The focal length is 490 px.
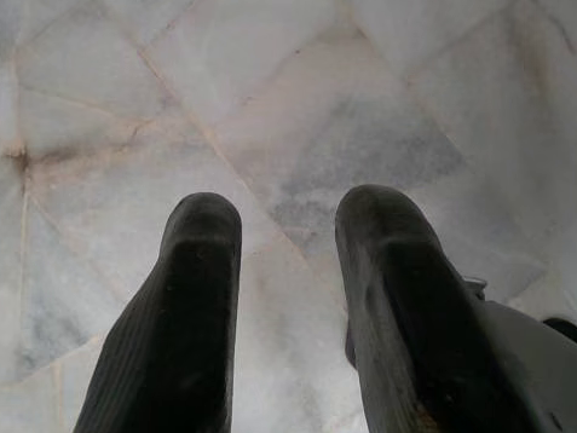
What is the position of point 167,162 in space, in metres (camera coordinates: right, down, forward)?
(-0.166, -0.074, 0.652)

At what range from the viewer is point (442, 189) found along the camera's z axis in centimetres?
66.0

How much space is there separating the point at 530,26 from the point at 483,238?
29.4cm

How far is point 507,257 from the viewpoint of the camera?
66.4cm

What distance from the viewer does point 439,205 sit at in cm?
66.1

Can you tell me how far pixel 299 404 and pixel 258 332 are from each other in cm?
11.1

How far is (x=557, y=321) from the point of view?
2.179 feet

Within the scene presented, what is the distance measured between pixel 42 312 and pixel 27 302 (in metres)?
0.026

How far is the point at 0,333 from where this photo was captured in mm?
658

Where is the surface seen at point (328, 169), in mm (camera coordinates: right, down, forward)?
(53, -63, 656)

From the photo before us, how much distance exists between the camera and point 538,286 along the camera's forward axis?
66.5 centimetres

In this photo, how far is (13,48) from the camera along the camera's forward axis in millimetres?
643

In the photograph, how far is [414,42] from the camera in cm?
65.6

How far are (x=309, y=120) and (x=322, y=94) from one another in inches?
1.53

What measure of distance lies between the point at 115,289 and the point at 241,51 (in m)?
0.369

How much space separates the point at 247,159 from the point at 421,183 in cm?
23.6

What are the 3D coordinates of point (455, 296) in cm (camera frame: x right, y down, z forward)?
(2.2, 1.1, 6.7)

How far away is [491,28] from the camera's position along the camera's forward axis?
658mm
